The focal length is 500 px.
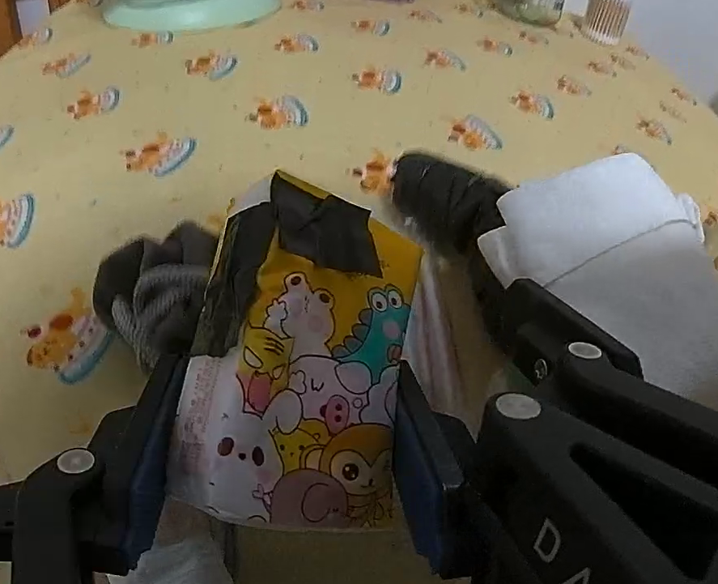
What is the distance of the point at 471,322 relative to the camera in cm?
18.8

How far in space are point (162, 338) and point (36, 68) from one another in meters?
0.30

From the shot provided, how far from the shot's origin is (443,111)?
30.1cm

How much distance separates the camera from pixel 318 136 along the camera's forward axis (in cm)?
26.2

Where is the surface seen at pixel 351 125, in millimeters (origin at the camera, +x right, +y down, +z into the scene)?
(-3, -94, 274)

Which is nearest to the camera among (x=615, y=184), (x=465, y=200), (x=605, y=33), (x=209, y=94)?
(x=615, y=184)

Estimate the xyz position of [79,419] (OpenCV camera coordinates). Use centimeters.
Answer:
(-8.7, 4.3, 13.8)

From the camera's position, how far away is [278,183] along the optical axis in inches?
4.02

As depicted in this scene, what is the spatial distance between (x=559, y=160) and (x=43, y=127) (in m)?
0.31

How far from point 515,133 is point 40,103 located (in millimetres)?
308

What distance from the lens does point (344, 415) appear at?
0.10 metres

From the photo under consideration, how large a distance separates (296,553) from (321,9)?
447mm

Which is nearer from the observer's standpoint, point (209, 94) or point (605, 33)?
point (209, 94)

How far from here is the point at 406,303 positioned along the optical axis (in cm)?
11.7

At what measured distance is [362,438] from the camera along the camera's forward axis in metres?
0.10

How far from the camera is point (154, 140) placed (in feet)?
0.79

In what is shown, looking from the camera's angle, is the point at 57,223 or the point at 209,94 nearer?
the point at 57,223

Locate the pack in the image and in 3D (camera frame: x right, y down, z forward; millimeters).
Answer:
(313, 321), at (-9, 6, 101)
